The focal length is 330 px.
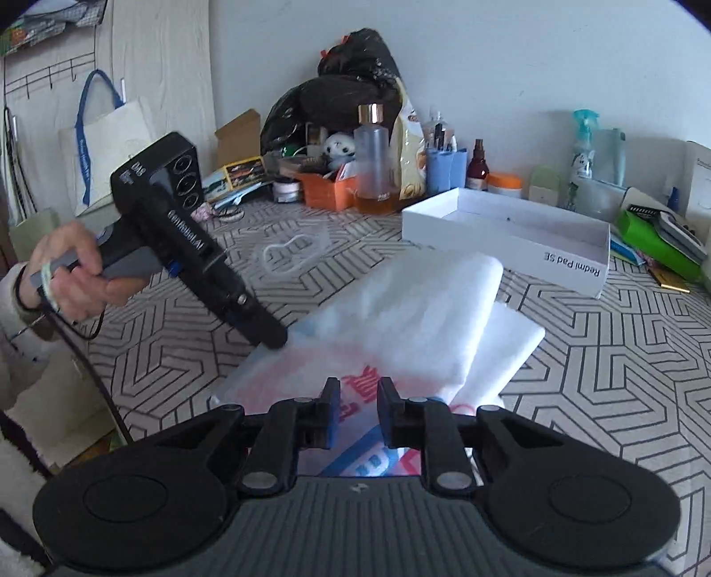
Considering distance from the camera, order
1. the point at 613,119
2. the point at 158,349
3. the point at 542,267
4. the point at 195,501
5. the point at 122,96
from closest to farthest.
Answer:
1. the point at 195,501
2. the point at 158,349
3. the point at 542,267
4. the point at 613,119
5. the point at 122,96

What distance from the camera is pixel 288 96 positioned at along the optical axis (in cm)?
55.2

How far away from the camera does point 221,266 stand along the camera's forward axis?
0.19 m

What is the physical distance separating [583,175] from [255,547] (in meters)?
0.63

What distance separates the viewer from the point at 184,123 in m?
0.91

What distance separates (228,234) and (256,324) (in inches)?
13.99

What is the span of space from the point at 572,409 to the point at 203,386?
270 mm

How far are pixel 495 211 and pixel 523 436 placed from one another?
501 mm

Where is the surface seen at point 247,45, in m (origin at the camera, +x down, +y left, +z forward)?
(-0.820, 0.344, 0.762)

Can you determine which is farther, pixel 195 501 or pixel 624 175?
pixel 624 175

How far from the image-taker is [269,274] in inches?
14.83

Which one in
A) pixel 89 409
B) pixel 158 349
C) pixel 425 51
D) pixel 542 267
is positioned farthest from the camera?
pixel 89 409

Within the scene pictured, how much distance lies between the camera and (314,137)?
624mm

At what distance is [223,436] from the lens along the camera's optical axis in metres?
0.07

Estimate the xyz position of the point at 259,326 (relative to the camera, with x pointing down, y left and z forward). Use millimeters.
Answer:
(13, 64, 211)

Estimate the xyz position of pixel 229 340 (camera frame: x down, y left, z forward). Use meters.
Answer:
(0.030, 0.112, 0.276)

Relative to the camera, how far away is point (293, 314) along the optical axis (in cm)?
30.6

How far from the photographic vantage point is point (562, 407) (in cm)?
18.9

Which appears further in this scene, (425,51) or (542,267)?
(425,51)

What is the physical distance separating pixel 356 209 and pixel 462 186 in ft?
0.63

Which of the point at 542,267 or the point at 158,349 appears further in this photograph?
the point at 542,267

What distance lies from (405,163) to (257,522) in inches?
20.71

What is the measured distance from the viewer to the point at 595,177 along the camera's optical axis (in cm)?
43.7
